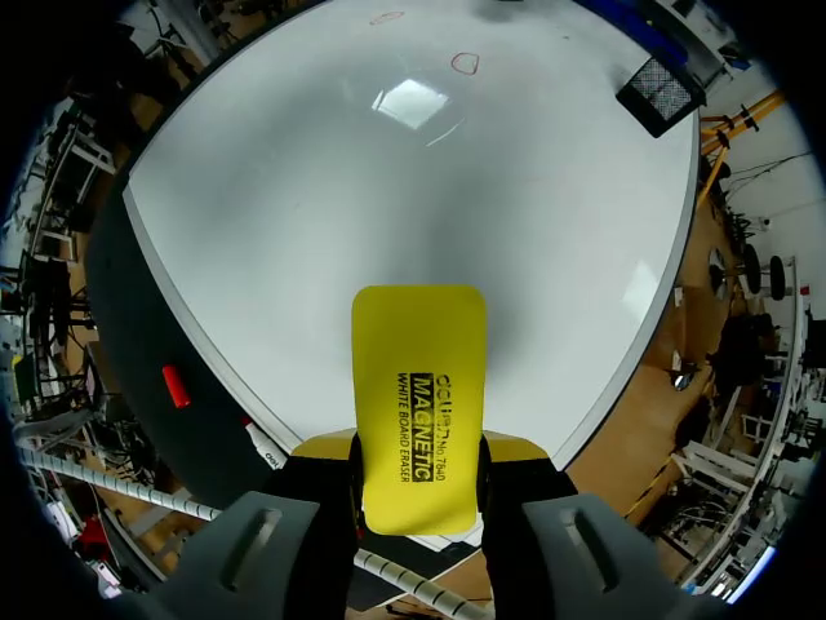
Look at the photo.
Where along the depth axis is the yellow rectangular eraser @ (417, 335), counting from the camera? approximately 0.091 metres
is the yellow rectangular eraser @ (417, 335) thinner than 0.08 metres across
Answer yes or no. yes
